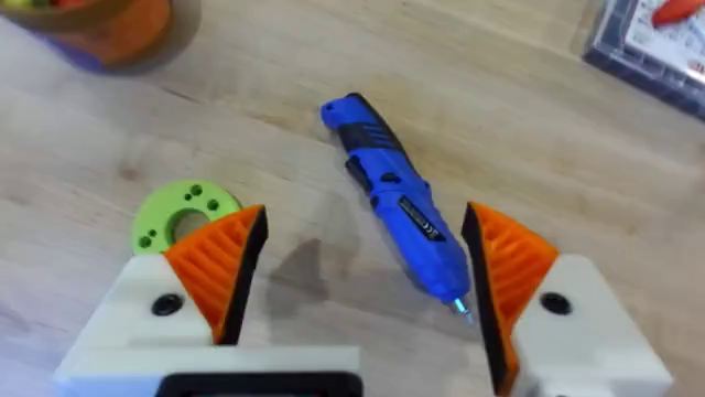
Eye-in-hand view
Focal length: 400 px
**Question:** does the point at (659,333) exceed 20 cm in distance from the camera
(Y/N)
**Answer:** Y

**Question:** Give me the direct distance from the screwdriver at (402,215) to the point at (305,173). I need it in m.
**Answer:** approx 0.101 m

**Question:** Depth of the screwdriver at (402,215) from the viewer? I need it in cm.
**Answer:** 33.7 cm.

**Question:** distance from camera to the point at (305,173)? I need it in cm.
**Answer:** The camera is 37.6 cm from the point at (305,173).

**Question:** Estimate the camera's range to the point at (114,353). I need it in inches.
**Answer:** It's roughly 4.5 in from the lens.

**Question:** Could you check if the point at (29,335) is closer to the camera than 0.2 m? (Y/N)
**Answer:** N

